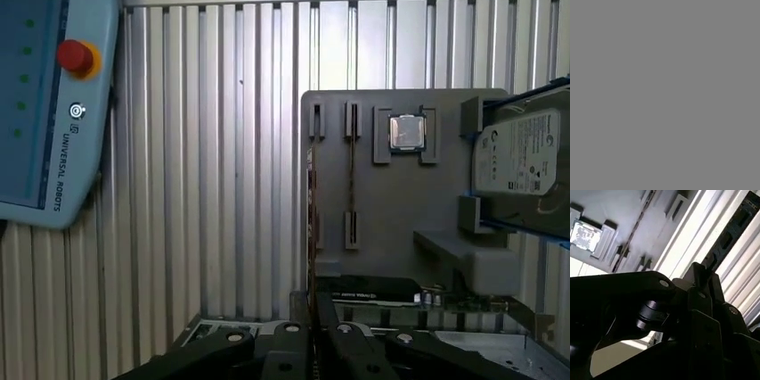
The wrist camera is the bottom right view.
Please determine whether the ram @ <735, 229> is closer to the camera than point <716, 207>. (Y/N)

Y

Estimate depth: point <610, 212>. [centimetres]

~34.0 centimetres

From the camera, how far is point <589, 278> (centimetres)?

~9.3 centimetres

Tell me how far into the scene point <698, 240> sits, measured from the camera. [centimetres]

~36.4 centimetres

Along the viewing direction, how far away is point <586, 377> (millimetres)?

~72 millimetres

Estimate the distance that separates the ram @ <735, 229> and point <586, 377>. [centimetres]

~10.1 centimetres

